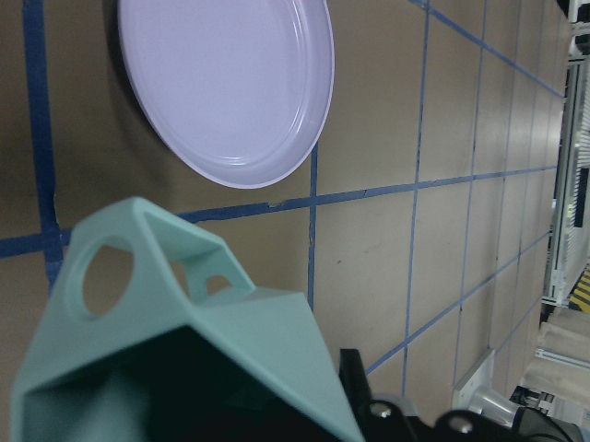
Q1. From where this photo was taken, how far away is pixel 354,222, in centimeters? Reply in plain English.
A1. Relative to the camera, pixel 354,222 sits at a depth of 49.7 centimeters.

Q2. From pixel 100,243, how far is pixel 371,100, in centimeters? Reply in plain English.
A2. Pixel 100,243 and pixel 371,100 are 41.6 centimeters apart.

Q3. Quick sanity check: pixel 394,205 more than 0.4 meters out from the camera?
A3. yes

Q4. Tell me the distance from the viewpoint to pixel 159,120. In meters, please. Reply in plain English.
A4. Measured from the camera, pixel 159,120 is 0.269 meters away.

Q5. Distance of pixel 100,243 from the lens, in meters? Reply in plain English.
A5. Looking through the camera, pixel 100,243 is about 0.128 meters away.

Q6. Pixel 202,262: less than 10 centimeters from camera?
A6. no

